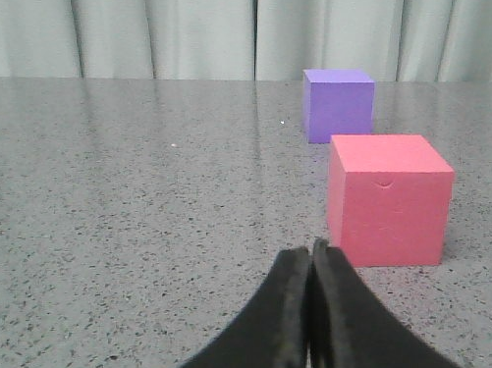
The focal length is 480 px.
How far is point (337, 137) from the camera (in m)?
0.300
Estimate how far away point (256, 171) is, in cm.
39.8
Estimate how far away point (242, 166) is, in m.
0.408
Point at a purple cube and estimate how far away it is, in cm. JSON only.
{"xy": [338, 94], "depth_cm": 44.5}
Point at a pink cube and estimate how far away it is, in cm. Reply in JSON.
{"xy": [390, 181], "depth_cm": 25.4}
